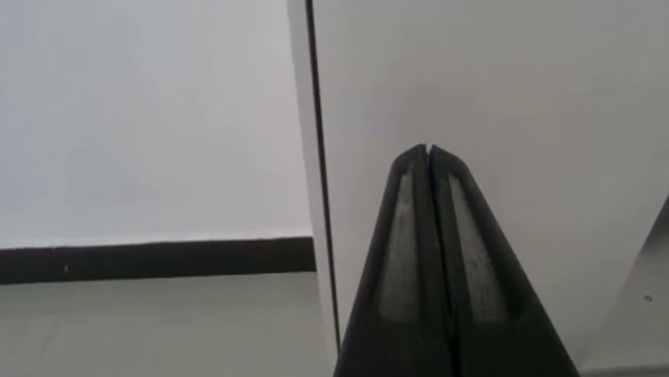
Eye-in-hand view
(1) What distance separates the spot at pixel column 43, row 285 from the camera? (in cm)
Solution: approx. 70.8 cm
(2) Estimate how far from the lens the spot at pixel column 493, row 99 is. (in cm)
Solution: approx. 24.5 cm
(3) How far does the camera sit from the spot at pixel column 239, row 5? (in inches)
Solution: approx. 18.7 in
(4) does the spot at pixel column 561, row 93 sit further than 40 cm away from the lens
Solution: no
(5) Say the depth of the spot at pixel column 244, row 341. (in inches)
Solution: approx. 24.8 in
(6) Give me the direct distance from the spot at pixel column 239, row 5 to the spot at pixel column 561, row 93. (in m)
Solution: approx. 0.325 m
